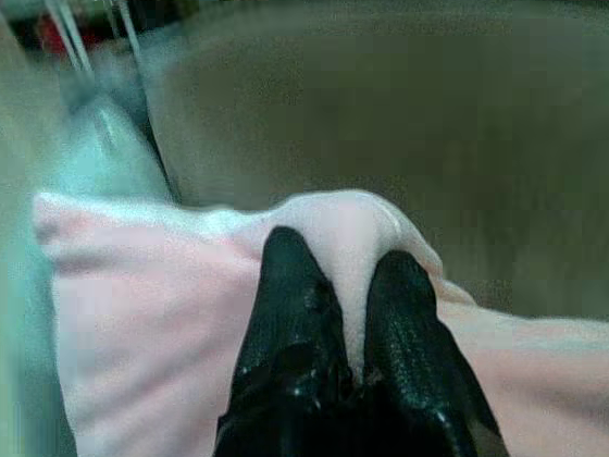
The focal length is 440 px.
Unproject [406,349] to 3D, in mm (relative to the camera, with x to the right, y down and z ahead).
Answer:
(14, 17, 62)

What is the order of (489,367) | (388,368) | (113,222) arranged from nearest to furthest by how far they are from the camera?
(388,368), (489,367), (113,222)

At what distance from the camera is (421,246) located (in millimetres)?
103

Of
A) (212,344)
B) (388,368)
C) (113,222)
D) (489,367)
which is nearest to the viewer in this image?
(388,368)

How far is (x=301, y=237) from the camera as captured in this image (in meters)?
0.086

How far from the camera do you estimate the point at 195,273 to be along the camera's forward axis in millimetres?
123

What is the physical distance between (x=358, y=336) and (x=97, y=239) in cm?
11.0

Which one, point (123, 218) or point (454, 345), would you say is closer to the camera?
point (454, 345)

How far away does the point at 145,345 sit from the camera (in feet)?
0.405

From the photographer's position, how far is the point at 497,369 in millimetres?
93

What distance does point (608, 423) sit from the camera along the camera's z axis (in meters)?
0.083

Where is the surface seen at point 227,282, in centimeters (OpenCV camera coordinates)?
(-2.0, 1.4, 11.8)

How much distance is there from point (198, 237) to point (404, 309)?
7.9cm

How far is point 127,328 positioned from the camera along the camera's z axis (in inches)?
4.97

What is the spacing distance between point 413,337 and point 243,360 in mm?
25

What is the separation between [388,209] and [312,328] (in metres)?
0.034

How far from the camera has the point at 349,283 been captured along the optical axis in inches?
2.88

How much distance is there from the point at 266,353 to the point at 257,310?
10 millimetres

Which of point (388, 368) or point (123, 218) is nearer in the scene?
point (388, 368)

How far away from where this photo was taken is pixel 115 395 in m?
0.125

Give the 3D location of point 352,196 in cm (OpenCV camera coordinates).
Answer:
(1.0, -0.6, 8.8)

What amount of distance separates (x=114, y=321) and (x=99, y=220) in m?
0.041

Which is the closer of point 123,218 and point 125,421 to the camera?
point 125,421
